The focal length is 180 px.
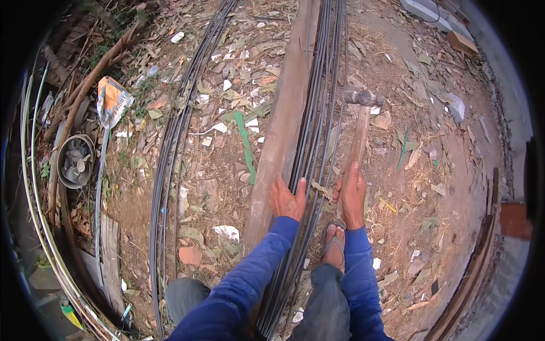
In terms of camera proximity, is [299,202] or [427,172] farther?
[427,172]

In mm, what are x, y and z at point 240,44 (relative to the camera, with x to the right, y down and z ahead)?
(-150, -667, 654)

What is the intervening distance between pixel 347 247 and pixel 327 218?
260 millimetres

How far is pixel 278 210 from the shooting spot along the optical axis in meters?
0.47

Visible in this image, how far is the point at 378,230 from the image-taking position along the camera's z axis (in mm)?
593

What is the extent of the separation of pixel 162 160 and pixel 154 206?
0.22m

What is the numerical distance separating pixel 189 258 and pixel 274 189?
53.4 cm

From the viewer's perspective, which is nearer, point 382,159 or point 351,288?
point 351,288

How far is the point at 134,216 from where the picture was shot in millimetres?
678

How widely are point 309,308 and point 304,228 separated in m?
0.34

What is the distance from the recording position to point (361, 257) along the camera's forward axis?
0.33 metres

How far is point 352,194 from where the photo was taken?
354 millimetres

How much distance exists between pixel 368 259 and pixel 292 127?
0.46 m

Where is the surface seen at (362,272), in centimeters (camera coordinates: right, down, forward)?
(20.6, 20.7, 31.3)

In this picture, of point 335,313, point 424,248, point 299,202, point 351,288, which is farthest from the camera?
point 424,248

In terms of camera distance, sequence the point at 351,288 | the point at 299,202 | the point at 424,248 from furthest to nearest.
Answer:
the point at 424,248 → the point at 299,202 → the point at 351,288

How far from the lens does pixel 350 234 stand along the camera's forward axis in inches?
14.38

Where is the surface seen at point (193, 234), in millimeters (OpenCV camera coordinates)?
(-339, 237, 683)

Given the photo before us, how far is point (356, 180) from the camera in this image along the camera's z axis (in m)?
0.36

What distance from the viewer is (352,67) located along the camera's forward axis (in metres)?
0.60

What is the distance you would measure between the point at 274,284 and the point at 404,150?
78.0cm

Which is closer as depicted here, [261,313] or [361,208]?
[361,208]

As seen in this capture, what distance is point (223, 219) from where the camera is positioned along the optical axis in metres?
0.67
